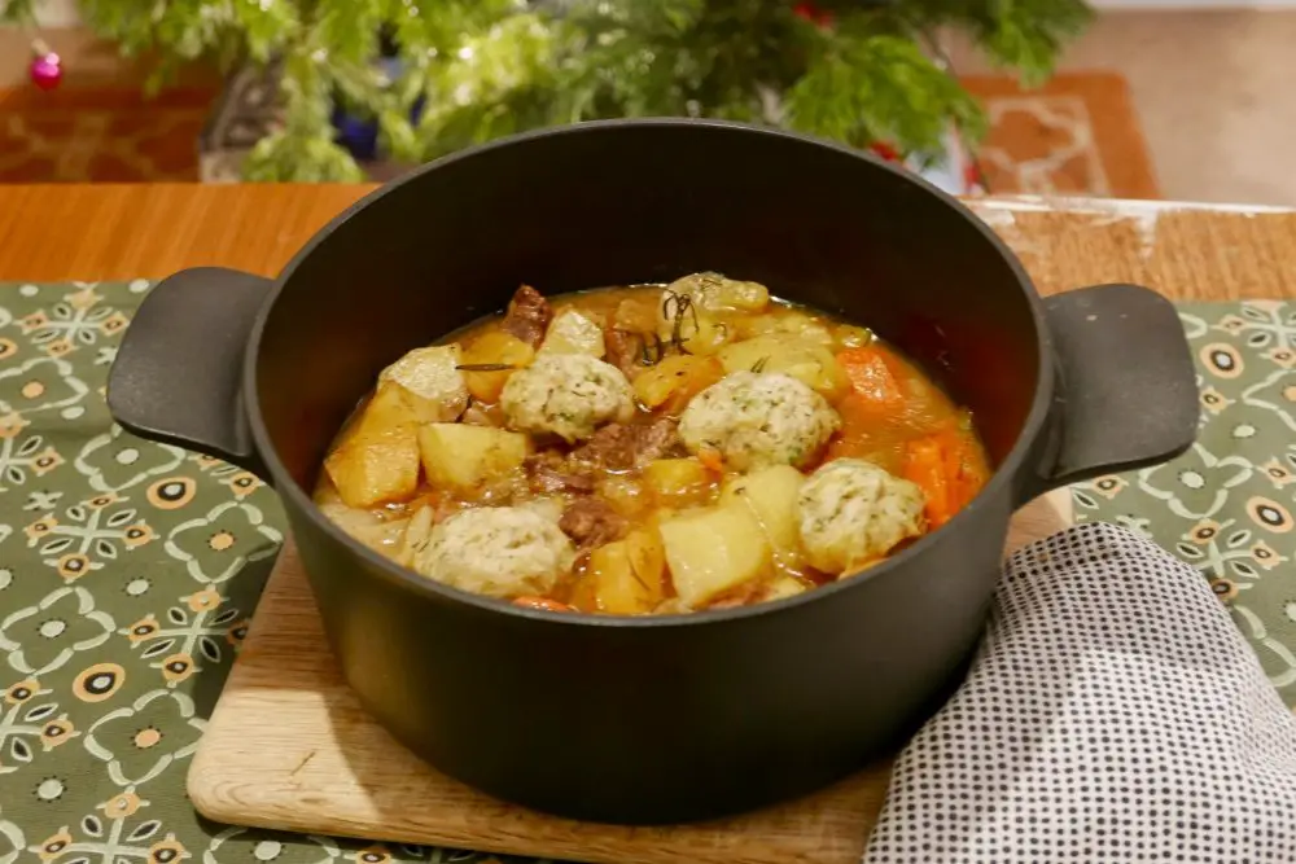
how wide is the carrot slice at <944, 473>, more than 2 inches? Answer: no
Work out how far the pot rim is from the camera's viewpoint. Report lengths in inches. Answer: 19.6 inches
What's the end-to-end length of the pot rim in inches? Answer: 8.8 inches
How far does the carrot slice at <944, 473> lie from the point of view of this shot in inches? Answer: 25.0 inches
